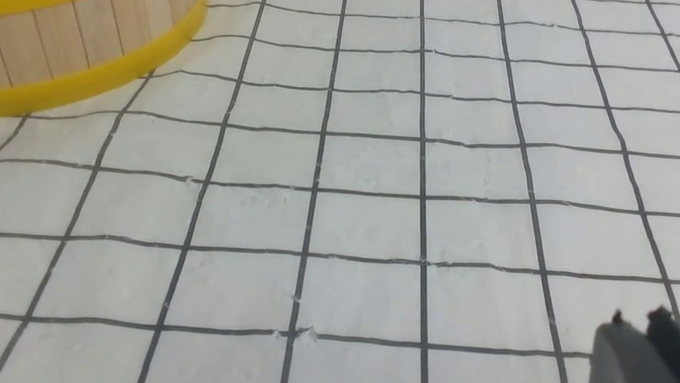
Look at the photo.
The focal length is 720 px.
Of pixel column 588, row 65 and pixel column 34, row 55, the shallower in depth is pixel column 34, row 55.
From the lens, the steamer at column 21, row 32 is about 0.336 m away.
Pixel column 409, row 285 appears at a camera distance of 0.278 m.
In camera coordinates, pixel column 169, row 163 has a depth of 0.328 m.
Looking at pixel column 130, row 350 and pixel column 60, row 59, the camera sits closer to pixel column 130, row 350.
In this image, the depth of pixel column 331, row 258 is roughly 0.287 m.
